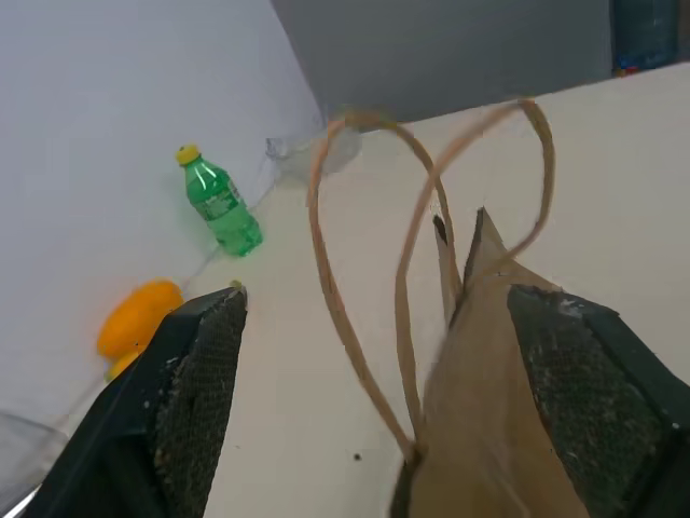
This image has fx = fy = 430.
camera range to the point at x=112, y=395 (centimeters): 6.1
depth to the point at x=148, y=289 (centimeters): 52.4
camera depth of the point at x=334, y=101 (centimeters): 86.1
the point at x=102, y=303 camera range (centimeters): 50.8
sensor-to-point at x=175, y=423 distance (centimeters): 6.3
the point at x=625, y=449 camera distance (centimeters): 6.4
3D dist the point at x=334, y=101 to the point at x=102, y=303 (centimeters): 58.0
